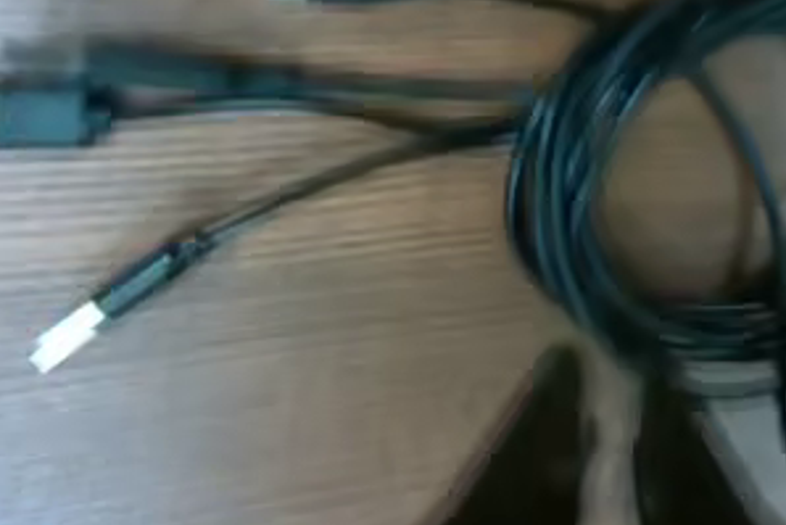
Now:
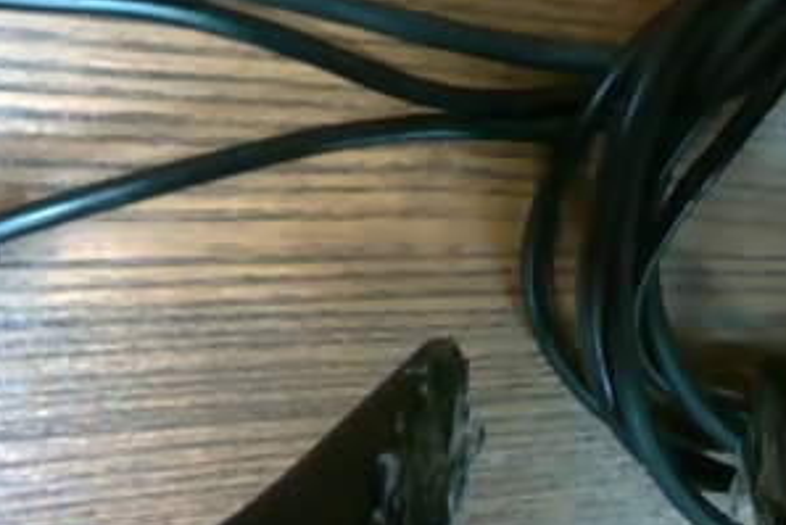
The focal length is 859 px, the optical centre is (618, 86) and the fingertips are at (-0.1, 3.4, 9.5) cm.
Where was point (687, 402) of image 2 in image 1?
[622, 301]
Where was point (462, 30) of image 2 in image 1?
[449, 87]
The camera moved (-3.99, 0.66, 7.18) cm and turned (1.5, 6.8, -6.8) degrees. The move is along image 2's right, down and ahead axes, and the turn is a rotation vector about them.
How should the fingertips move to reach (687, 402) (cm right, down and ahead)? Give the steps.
Match in image 1: (622, 301)
Lens distortion: small
With the camera's turn undone = (622, 301) rotated by (-1.5, -6.8, 6.8) degrees = (492, 320)
Parallax in x = 492 − 687 = -195 px
Pixels from centre = 492 − 618 = -126 px
Depth = (focal length × move right − pixels from centre × move ahead) / parallax = (859 × (-3.99) − (-126) × 7.18) / (-195) = (-3427.41 − (-904.68)) / (-195) = -2522.73 / (-195) = 12.9 cm
Right of the camera = (x − centre x) × depth / focal length = (687 − 618) × 12.9 / 859 = 1.0 cm
Down from the camera = (y − centre y) × depth / focal length = (402 − 86) × 12.9 / 859 = 4.7 cm
Offset = (right, down, depth) − fingertips = (1.0, 4.7, 12.9) − (-0.1, 3.4, 9.5) = (1.1, 1.3, 3.4) cm
Between the fingers? no
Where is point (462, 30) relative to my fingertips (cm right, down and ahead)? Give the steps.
Match in image 1: (449, 87)
Lens distortion: small
With the camera's turn undone = (449, 87) rotated by (-1.5, -6.8, 6.8) degrees = (340, 83)
Parallax in x = 340 − 462 = -122 px
Pixels from centre = 340 − 618 = -278 px
Depth = (focal length × move right − pixels from centre × move ahead) / parallax = (859 × (-3.99) − (-278) × 7.18) / (-122) = (-3427.41 − (-1996.04)) / (-122) = -1431.37 / (-122) = 11.7 cm
Right of the camera = (x − centre x) × depth / focal length = (462 − 618) × 11.7 / 859 = -2.1 cm
Down from the camera = (y − centre y) × depth / focal length = (30 − 86) × 11.7 / 859 = -0.8 cm
Offset = (right, down, depth) − fingertips = (-2.1, -0.8, 11.7) − (-0.1, 3.4, 9.5) = (-2.0, -4.2, 2.2) cm
Between the fingers? no
